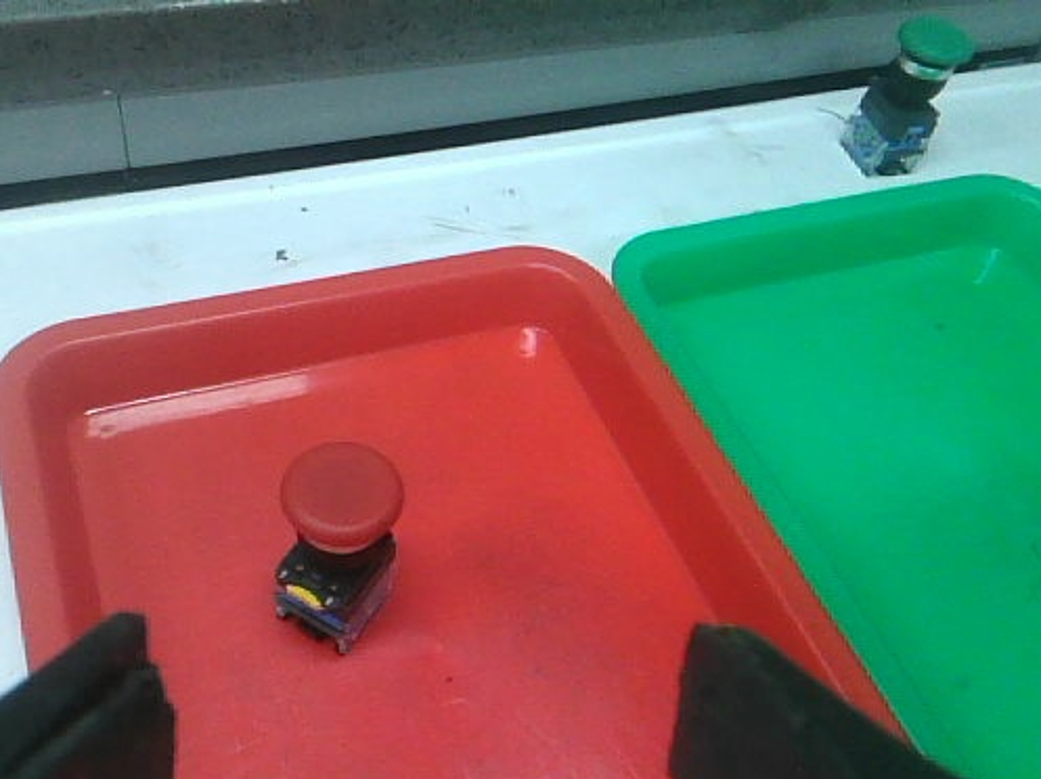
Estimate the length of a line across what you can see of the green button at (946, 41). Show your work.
Actual size ≈ 3.9 cm
Endpoints: (901, 41), (972, 41)
Size in the image = 972 − 901 = 71 px
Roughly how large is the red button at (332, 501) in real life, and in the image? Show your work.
Actual size ≈ 3.6 cm
Endpoints: (295, 526), (389, 463)
Size in the image = √((389 − 295)² + (526 − 463)²) = 113 px
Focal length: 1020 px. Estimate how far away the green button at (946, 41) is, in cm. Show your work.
Depth = focal length × actual size / size in the image = 1020 × 3.9 / 71 = 56.0 cm
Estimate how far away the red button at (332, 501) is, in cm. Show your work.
Depth = focal length × actual size / size in the image = 1020 × 3.6 / 113 = 32.5 cm
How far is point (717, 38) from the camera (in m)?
0.573
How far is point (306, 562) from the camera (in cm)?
33.8
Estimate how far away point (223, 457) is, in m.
0.412
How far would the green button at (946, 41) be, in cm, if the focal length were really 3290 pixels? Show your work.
Depth = focal length × actual size / size in the image = 3290 × 3.9 / 71 = 180.7 cm
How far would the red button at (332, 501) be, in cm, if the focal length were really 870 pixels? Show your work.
Depth = focal length × actual size / size in the image = 870 × 3.6 / 113 = 27.7 cm
